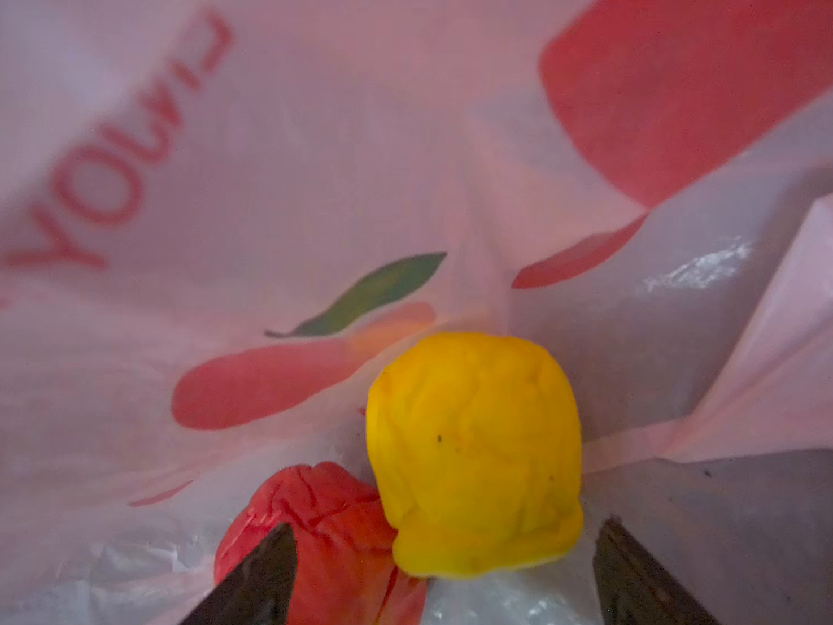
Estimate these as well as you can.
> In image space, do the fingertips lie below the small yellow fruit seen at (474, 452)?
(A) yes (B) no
A
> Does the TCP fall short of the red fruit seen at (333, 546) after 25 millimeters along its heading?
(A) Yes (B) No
B
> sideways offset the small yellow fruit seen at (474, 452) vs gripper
10 millimeters right
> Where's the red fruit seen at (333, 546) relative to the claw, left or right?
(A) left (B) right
A
